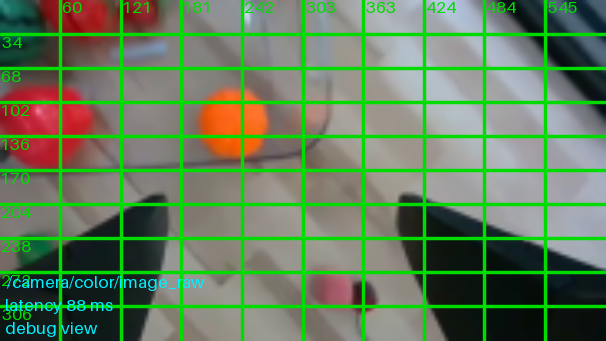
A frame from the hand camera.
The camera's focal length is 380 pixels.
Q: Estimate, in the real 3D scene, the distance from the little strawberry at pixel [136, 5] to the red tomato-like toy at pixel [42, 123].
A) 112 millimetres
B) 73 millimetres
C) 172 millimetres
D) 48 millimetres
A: A) 112 millimetres
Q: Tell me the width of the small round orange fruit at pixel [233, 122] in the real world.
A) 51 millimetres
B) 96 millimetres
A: A) 51 millimetres
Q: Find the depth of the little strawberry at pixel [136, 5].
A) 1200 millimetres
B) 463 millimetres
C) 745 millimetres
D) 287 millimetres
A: D) 287 millimetres
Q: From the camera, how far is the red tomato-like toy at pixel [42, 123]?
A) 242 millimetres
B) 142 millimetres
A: A) 242 millimetres
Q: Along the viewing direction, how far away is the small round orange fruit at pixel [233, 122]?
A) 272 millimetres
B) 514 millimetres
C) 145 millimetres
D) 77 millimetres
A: A) 272 millimetres
